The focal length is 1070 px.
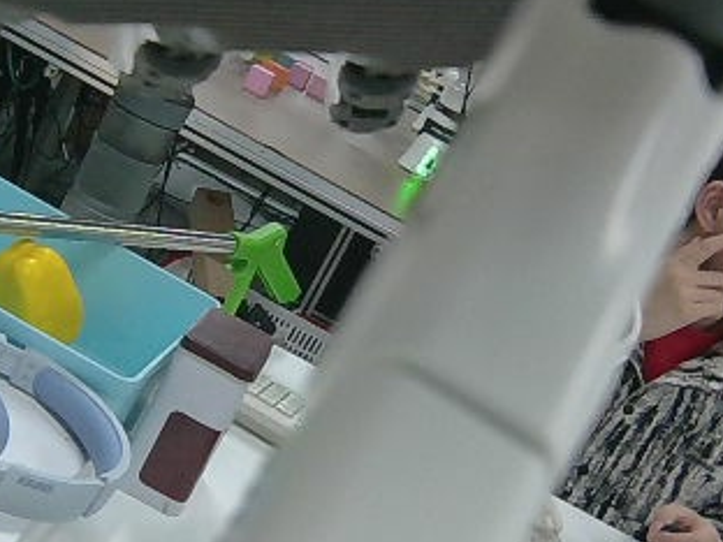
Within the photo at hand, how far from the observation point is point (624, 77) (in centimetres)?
7.7

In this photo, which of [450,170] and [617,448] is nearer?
[450,170]

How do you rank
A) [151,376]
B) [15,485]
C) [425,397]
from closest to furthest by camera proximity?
[425,397] < [15,485] < [151,376]

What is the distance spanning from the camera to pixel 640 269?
0.08 metres

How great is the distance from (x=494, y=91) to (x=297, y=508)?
0.110 ft

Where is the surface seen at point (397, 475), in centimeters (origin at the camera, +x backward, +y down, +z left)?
(-7.1, 1.4, -0.2)

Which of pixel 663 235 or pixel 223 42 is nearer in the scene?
pixel 663 235

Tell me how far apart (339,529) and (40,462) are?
584mm

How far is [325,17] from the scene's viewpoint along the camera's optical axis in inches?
3.96

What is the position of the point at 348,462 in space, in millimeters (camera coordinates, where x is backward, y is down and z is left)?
(-72, 13, 1)

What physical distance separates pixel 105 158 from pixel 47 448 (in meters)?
0.43

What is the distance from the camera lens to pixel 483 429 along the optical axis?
72 mm

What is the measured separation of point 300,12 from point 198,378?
0.66 metres

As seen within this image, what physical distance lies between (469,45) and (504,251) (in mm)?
36

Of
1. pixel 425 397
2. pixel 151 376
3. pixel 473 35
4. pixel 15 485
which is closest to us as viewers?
pixel 425 397

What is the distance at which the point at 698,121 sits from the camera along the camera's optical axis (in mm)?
78

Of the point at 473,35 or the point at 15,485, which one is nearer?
the point at 473,35

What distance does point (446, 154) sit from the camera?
0.08 m

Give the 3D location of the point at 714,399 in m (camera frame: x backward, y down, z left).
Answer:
(-1.382, 0.163, -0.442)

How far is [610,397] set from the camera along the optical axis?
1427 mm

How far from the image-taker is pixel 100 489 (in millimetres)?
575

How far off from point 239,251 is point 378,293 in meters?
1.00

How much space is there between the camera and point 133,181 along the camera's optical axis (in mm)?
1008
